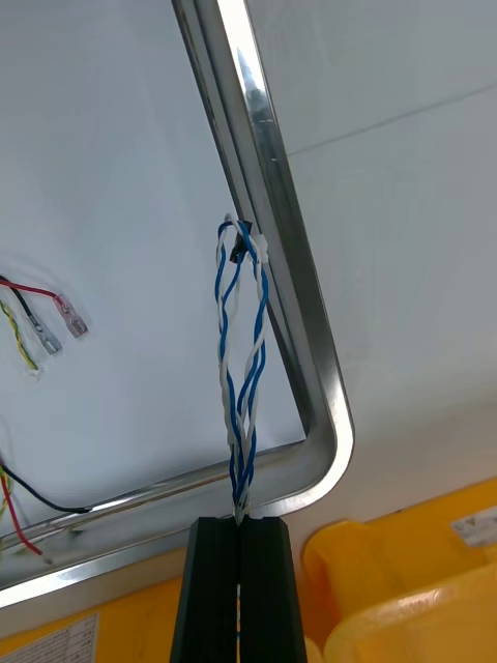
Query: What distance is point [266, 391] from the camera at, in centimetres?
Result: Looks like 22.4 cm.
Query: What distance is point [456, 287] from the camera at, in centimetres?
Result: Looks like 22.6 cm.
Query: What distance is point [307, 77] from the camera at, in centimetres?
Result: Looks like 19.1 cm.
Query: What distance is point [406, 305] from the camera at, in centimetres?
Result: Looks like 22.5 cm.
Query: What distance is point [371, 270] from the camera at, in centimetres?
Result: Looks like 21.8 cm.
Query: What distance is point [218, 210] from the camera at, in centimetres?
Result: Looks like 19.9 cm.
